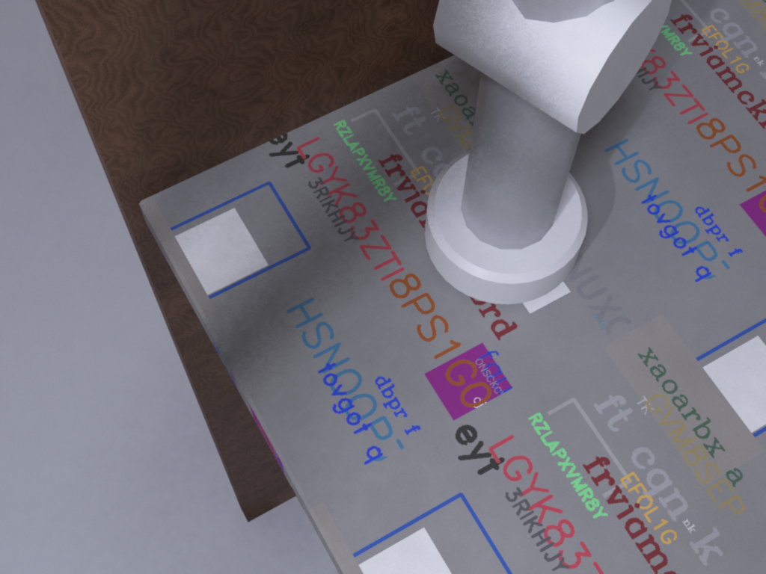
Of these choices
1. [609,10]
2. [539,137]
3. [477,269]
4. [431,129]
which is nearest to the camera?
[609,10]

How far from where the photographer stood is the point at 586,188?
2.210 feet

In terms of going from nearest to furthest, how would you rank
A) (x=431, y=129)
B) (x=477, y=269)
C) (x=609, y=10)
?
(x=609, y=10), (x=477, y=269), (x=431, y=129)

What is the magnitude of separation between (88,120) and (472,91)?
24.8cm

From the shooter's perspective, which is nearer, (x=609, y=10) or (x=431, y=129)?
(x=609, y=10)

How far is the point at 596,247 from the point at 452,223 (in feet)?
0.31

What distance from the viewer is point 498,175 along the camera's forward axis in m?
0.55

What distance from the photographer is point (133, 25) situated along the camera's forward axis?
539mm

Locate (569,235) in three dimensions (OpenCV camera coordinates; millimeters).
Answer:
(104, -29, 620)

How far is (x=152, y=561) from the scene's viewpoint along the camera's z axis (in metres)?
1.33

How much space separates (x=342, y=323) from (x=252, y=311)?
52mm

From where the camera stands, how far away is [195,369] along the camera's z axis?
0.91 m

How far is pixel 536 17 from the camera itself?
0.45 meters

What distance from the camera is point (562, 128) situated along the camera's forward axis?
512 millimetres

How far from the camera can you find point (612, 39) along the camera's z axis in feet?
1.44

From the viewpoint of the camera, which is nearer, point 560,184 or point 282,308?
point 560,184

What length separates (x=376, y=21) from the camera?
0.64 metres

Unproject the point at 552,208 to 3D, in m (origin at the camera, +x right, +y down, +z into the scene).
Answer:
(0.090, -0.042, 0.591)

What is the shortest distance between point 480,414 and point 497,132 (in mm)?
167

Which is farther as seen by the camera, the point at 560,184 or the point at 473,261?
the point at 473,261

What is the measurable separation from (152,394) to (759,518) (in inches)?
38.47

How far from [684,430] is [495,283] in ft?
0.43

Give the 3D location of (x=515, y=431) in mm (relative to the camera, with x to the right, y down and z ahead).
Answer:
(72, 79, 606)
